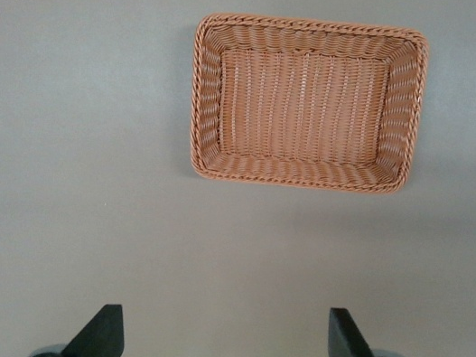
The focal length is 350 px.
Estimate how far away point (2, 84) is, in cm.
59.5
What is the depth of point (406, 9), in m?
0.553
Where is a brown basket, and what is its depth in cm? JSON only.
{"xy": [209, 159], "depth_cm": 57.6}
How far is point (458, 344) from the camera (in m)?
0.678
